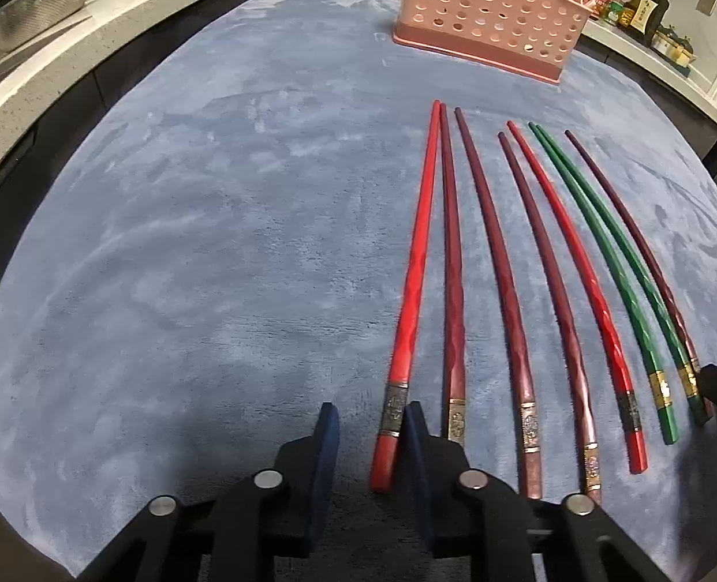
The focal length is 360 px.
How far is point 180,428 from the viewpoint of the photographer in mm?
113

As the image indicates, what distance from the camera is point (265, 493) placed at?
0.067 meters

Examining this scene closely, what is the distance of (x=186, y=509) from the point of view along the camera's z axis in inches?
2.53

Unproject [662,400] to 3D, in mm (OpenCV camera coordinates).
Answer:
(154, 52, 124)

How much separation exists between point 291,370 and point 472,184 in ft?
0.452

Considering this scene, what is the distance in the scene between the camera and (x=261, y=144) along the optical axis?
19.0 cm

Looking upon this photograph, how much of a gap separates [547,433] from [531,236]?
0.332 ft

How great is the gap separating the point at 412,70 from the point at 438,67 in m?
0.030

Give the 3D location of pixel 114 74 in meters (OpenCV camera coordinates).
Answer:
(-0.273, -0.250, 0.272)

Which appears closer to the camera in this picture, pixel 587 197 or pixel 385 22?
pixel 587 197

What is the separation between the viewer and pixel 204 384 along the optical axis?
12.2 cm

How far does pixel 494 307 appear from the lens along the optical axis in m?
0.148

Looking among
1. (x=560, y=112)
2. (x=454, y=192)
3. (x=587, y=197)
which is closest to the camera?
(x=454, y=192)

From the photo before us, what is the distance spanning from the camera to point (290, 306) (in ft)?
0.461

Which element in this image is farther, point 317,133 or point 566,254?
point 317,133

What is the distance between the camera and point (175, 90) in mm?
228

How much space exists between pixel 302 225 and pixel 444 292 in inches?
2.77

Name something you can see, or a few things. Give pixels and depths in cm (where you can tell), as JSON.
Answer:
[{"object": "blue-grey mat", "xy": [195, 267], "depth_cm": 14.6}, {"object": "metal colander", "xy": [40, 8]}]
